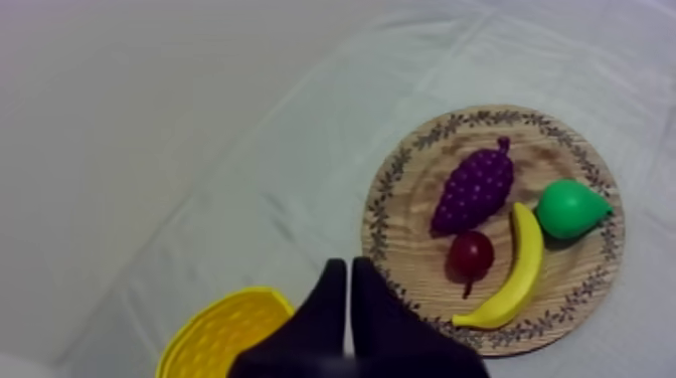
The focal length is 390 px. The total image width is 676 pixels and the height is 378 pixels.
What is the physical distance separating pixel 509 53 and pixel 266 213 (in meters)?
0.461

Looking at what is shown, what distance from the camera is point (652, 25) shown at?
486mm

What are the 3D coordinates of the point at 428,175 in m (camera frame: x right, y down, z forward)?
(0.118, -0.021, 0.500)

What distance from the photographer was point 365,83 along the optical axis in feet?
2.042

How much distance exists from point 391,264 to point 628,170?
339 mm

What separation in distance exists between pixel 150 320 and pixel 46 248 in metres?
0.205

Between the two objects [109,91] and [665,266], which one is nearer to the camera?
[665,266]

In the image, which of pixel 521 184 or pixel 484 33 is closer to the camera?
pixel 521 184

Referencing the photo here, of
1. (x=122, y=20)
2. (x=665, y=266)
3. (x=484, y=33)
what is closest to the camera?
(x=665, y=266)

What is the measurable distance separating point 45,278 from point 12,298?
0.075 metres

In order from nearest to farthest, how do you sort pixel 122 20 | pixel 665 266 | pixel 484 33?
pixel 665 266
pixel 122 20
pixel 484 33

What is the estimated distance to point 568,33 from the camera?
0.539 meters

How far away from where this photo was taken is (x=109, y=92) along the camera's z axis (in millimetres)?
461

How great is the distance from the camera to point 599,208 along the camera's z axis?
360mm

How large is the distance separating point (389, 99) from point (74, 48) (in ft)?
1.537

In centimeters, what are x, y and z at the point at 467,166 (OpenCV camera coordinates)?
(15.0, -2.9, 43.3)

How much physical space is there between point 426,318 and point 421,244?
0.302 ft

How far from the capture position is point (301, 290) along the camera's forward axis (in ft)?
1.592

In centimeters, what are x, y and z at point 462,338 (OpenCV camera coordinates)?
(13.4, 15.8, 38.3)

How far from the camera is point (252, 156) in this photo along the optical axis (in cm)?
62.7

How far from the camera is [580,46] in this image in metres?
0.517

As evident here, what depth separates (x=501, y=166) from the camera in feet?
1.371
